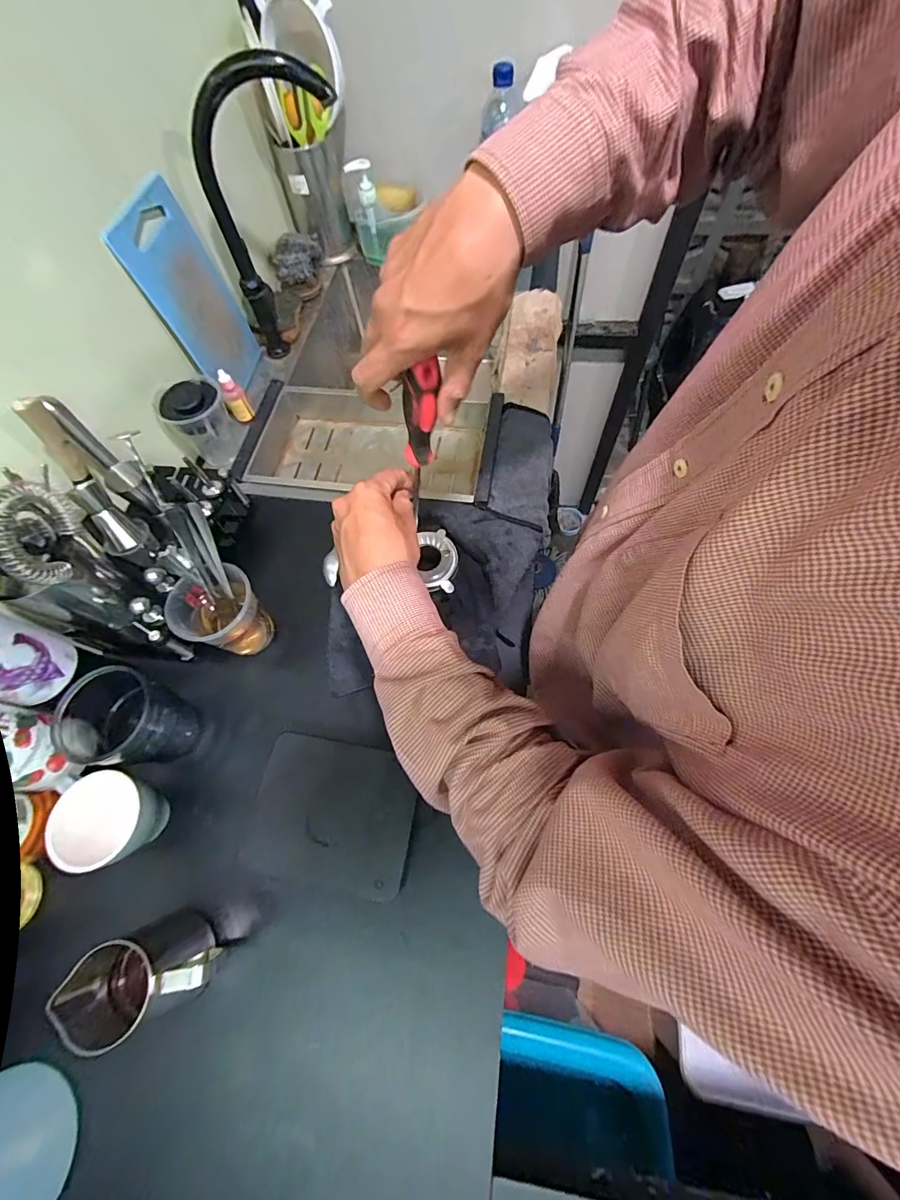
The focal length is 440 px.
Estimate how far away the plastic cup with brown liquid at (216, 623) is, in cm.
50.6
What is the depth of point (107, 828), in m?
0.39
